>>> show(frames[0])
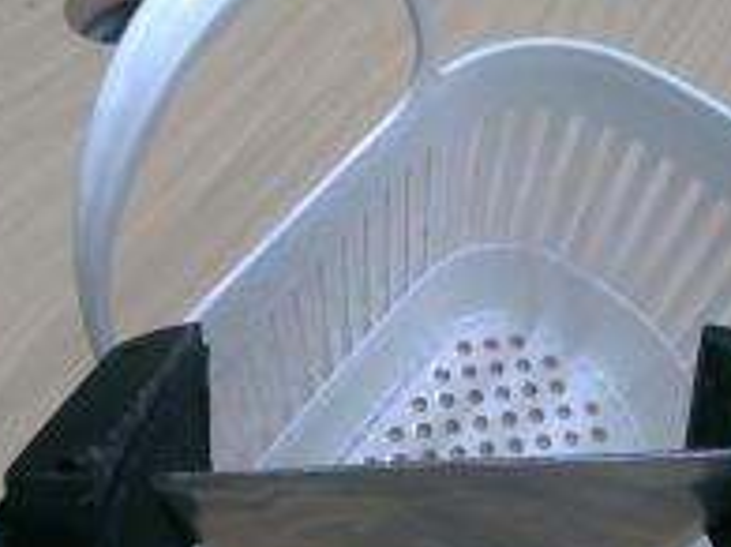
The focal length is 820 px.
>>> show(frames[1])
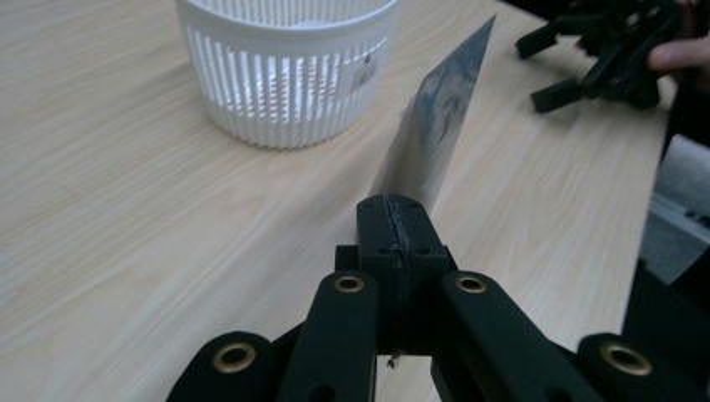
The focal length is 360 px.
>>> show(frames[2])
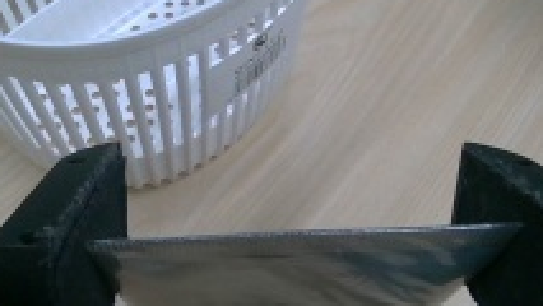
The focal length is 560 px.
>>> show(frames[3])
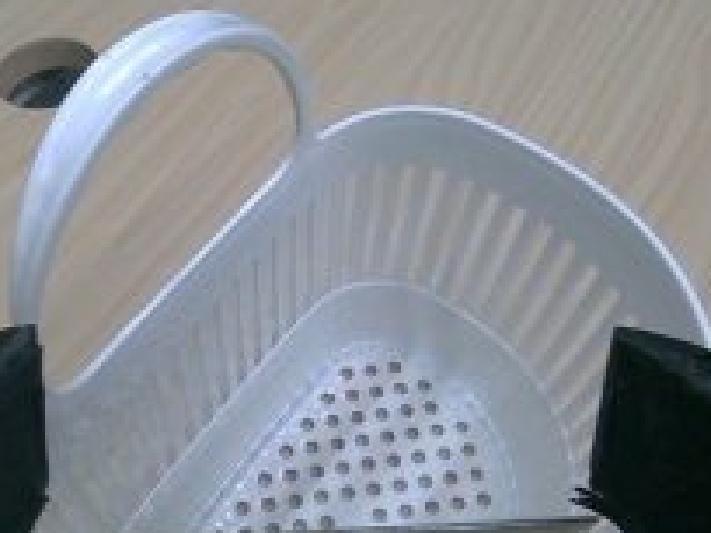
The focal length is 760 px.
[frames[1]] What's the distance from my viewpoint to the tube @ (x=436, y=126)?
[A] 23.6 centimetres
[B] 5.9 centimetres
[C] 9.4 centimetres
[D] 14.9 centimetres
D
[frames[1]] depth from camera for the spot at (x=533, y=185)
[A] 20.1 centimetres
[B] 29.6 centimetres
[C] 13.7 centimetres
B
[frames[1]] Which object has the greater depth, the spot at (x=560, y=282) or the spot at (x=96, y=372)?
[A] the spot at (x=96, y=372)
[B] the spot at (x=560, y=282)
B
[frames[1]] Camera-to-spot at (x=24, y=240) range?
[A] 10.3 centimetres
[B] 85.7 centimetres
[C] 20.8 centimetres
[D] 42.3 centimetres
C
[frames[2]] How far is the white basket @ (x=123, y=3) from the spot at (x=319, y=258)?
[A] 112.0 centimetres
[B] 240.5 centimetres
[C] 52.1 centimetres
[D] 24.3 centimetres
D
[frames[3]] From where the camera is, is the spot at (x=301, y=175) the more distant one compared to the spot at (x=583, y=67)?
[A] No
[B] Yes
A
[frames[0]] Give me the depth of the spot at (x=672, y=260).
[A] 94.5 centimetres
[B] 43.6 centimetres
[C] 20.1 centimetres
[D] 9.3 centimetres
C
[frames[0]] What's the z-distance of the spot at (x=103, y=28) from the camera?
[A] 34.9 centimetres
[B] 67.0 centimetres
A
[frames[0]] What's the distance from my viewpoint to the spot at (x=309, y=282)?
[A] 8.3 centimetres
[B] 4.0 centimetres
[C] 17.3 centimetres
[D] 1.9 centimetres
C
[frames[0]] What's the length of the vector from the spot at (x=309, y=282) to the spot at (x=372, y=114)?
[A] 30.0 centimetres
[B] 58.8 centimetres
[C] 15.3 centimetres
C
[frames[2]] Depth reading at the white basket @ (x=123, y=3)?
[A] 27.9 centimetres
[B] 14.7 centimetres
A
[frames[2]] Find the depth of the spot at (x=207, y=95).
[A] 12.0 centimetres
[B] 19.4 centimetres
B
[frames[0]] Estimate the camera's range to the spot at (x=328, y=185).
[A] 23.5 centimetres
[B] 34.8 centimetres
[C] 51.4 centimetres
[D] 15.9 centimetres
D
